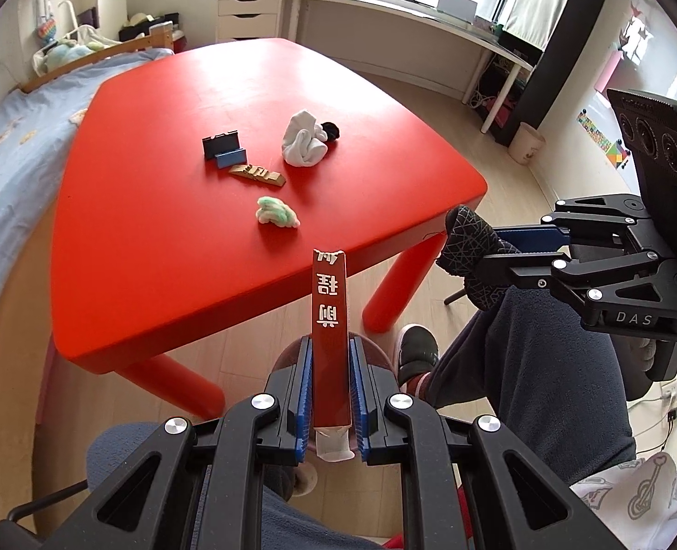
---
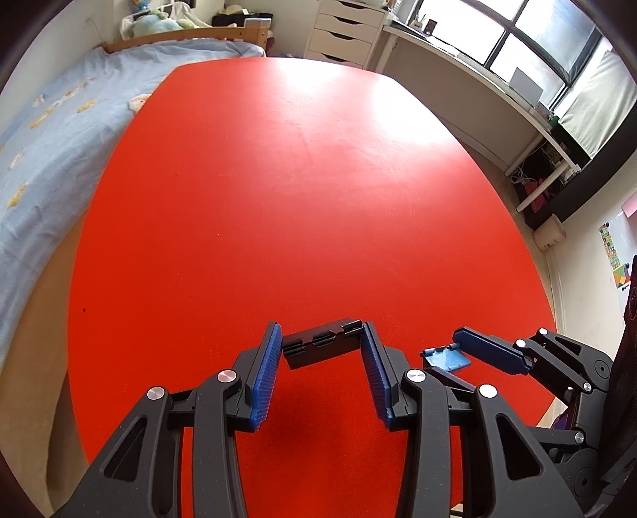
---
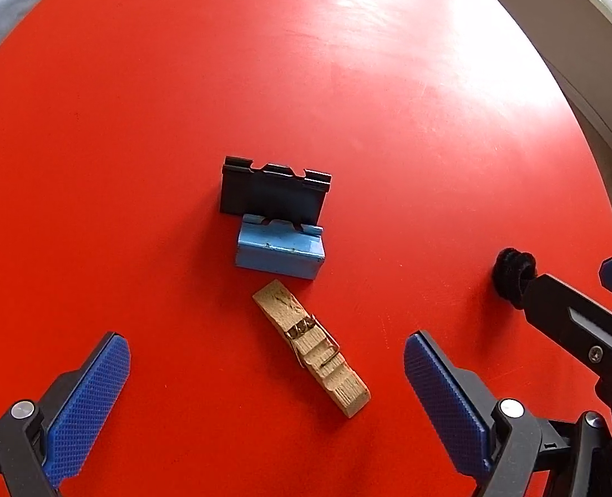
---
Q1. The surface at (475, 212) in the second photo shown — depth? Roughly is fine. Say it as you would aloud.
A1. twenty-six centimetres

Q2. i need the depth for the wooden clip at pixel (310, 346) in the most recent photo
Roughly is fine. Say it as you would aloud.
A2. twelve centimetres

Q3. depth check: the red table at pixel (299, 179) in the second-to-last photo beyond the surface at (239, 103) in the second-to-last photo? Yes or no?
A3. no

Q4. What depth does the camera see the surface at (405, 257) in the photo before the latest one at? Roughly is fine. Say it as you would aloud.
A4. twenty centimetres

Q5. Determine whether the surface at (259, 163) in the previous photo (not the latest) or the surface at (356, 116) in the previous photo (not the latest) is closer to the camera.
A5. the surface at (259, 163) in the previous photo (not the latest)

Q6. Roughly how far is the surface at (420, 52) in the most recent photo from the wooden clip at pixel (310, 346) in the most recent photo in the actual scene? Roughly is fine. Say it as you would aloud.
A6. twenty-two centimetres

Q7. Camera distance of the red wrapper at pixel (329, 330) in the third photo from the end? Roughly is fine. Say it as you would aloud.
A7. twelve centimetres

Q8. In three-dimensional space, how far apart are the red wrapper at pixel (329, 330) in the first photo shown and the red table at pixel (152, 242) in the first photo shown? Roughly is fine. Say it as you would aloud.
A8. nineteen centimetres

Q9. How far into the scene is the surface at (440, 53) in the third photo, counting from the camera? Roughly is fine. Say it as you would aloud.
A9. twenty-three centimetres

